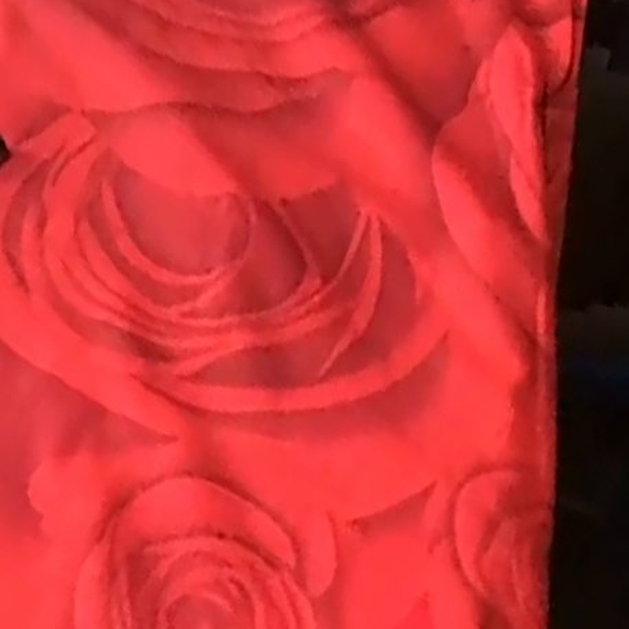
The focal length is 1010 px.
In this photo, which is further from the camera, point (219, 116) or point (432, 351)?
point (219, 116)

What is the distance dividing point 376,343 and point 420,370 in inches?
0.79

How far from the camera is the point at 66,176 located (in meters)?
0.410

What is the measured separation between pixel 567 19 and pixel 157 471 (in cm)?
28.3

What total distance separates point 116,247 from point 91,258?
0.011 metres

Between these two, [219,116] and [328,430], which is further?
[219,116]

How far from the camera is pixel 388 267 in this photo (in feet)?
1.241

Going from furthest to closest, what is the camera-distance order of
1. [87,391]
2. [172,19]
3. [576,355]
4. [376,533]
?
[576,355], [172,19], [87,391], [376,533]

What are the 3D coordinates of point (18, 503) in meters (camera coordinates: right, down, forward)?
(-0.094, 0.060, 0.321)

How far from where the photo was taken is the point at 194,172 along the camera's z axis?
15.85 inches

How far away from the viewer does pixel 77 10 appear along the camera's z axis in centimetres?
46.7

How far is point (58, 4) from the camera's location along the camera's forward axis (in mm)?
469

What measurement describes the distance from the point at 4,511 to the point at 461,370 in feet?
0.517

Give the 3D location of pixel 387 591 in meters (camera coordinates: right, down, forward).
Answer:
(0.021, 0.081, 0.301)

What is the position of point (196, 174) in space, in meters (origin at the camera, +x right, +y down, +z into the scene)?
(-0.047, -0.056, 0.402)

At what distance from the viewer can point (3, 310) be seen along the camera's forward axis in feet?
1.205

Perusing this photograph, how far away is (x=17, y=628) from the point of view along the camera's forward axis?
29.6 cm

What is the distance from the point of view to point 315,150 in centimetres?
41.3

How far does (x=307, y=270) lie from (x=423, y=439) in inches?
3.20

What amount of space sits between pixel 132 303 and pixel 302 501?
0.101 m

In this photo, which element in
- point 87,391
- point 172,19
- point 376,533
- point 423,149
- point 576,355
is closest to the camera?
point 376,533

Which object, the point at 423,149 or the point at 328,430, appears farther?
the point at 423,149

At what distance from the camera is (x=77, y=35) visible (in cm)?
45.9
